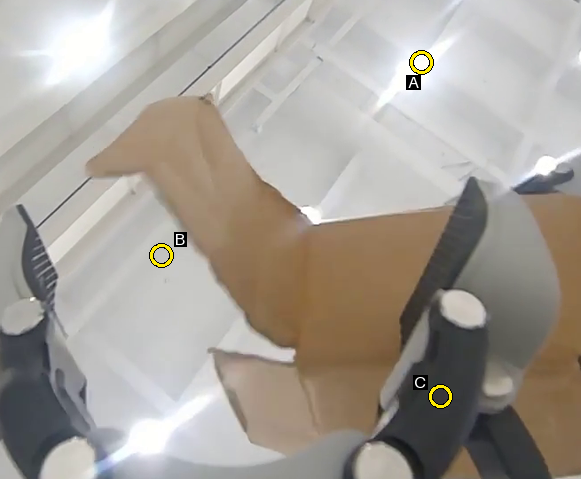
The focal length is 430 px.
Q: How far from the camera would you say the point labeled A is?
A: 4.61 m.
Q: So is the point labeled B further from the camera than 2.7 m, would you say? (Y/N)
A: Y.
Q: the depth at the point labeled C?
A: 0.08 m.
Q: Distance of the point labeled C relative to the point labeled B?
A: 4.22 m.
